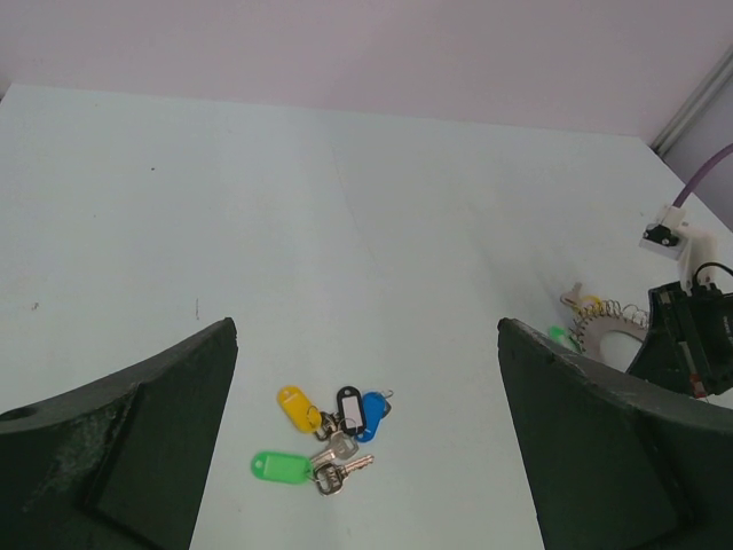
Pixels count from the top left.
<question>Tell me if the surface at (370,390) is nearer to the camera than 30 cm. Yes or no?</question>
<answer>no</answer>
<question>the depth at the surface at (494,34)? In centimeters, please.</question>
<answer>66.7 cm</answer>
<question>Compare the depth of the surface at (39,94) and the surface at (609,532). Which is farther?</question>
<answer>the surface at (39,94)</answer>
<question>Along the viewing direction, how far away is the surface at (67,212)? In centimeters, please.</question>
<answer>46.4 cm</answer>
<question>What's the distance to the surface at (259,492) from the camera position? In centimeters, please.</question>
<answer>34.4 cm</answer>
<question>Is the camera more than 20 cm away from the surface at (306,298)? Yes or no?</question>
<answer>yes</answer>
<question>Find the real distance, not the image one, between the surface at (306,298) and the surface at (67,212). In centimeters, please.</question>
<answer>26.6 cm</answer>
